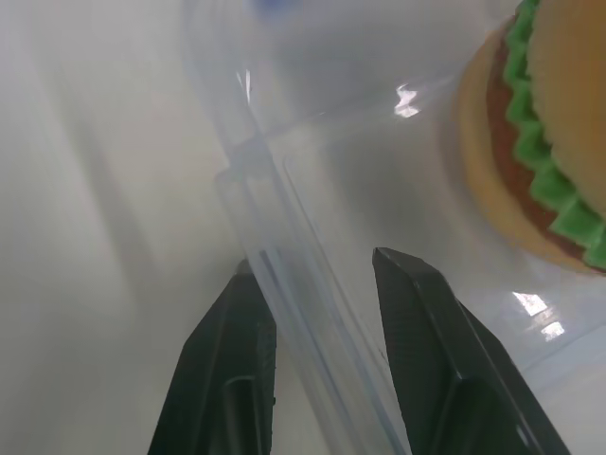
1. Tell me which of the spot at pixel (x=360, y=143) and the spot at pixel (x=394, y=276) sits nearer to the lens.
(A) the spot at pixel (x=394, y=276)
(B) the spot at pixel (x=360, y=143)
(A) the spot at pixel (x=394, y=276)
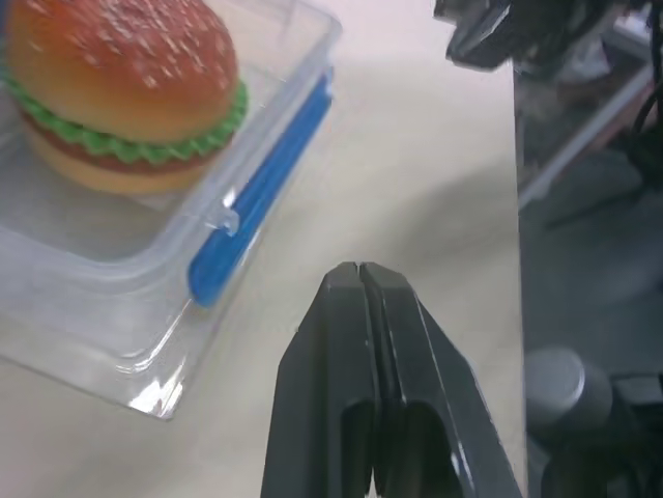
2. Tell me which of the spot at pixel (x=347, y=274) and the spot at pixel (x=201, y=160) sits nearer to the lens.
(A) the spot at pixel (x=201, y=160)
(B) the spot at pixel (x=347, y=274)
(B) the spot at pixel (x=347, y=274)
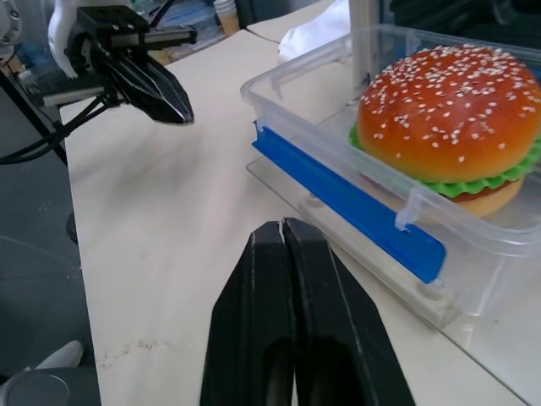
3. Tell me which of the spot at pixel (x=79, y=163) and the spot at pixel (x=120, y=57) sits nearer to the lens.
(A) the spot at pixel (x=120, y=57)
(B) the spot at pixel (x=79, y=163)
(A) the spot at pixel (x=120, y=57)
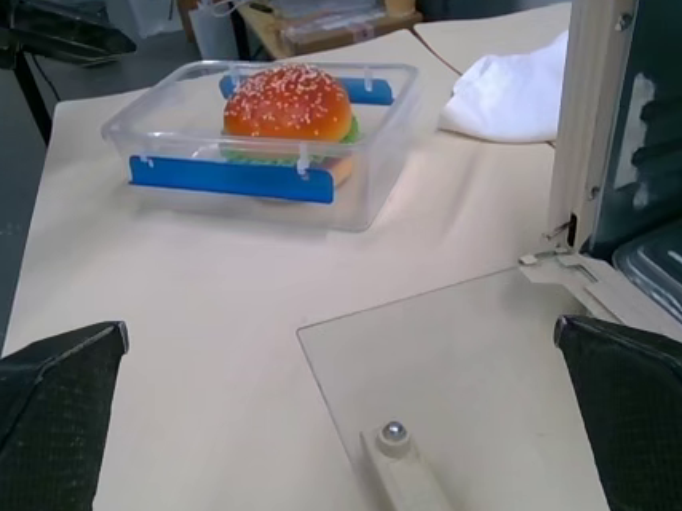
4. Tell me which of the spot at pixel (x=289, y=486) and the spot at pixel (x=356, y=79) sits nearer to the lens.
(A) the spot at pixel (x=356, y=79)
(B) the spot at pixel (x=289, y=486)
(B) the spot at pixel (x=289, y=486)
